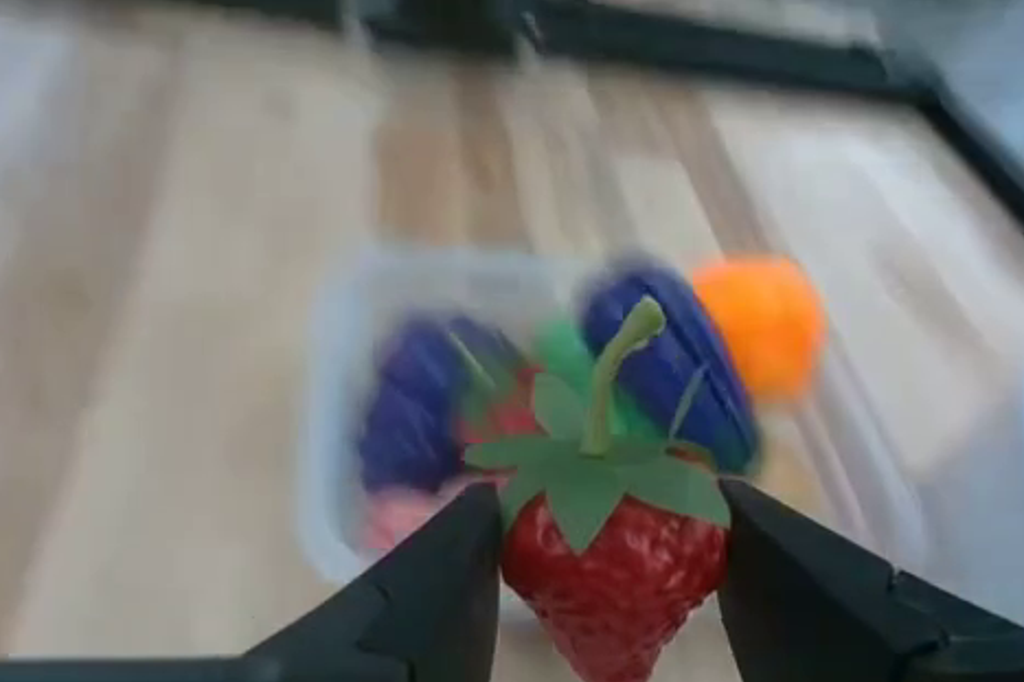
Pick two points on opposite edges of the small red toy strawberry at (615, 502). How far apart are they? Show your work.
Real span ≈ 2.8 cm
Opposite edges: (505, 539), (709, 471)
Span in pixels = sqrt((709 - 505)^2 + (539 - 471)^2) = 215 px
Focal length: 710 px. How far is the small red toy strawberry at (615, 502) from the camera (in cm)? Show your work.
Depth = focal length * real span / span in pixels = 710 * 2.8 / 215 = 9.2 cm
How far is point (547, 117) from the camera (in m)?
0.42
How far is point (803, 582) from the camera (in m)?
0.07
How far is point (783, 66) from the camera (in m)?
0.51
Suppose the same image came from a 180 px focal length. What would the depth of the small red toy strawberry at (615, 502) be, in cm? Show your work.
Depth = focal length * real span / span in pixels = 180 * 2.8 / 215 = 2.3 cm
